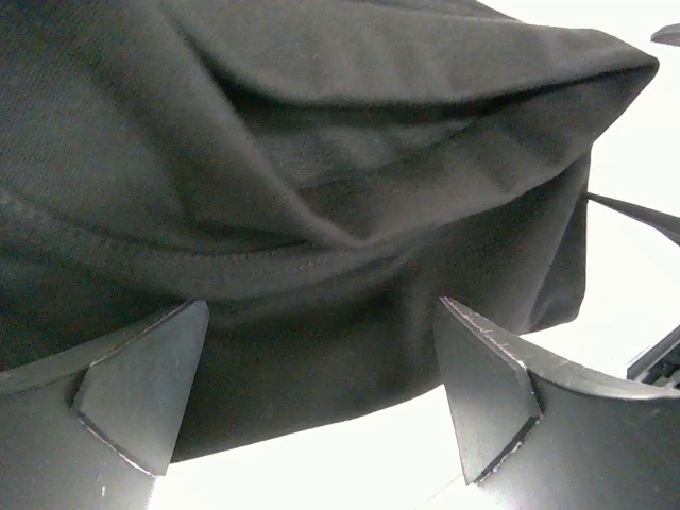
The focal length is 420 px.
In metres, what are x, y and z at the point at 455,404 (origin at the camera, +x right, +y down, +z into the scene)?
(0.036, 0.043, 0.122)

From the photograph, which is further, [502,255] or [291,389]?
[502,255]

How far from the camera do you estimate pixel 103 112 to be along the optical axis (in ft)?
0.365

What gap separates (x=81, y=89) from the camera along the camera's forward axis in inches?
4.22

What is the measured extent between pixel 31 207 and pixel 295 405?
4.51 inches

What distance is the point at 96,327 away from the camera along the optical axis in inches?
5.16

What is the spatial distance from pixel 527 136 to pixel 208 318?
15.0cm

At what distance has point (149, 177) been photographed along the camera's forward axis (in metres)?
0.122

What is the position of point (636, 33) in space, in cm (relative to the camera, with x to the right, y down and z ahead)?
(17.3, -12.8, 23.4)

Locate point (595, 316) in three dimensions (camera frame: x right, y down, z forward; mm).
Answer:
(190, 41, 297)

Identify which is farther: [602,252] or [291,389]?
[602,252]

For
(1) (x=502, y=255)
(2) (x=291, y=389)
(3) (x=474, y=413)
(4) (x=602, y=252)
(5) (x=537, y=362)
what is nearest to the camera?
(5) (x=537, y=362)

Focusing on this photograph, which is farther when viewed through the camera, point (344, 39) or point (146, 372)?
point (344, 39)

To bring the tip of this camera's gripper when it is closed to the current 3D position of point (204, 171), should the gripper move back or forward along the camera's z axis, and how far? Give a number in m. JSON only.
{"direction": "back", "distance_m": 0.025}

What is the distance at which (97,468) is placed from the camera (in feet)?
0.275

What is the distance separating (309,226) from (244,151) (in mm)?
33

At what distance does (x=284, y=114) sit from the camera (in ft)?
0.467

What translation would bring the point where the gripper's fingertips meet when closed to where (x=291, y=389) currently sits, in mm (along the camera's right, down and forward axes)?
(-11, 36, 20)

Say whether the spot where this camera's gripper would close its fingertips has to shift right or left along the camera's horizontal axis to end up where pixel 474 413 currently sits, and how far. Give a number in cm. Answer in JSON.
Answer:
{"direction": "right", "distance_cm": 4.2}

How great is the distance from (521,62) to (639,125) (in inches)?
6.14

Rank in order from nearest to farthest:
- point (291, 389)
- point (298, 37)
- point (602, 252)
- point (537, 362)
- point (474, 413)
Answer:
point (537, 362), point (474, 413), point (298, 37), point (291, 389), point (602, 252)

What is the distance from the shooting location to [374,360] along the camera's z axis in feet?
0.613

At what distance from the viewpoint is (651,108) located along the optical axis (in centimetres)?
26.1

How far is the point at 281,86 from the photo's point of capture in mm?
131

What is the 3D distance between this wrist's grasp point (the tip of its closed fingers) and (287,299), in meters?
0.018

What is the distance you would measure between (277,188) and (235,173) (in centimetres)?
1.4

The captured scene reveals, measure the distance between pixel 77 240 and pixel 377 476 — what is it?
196 mm
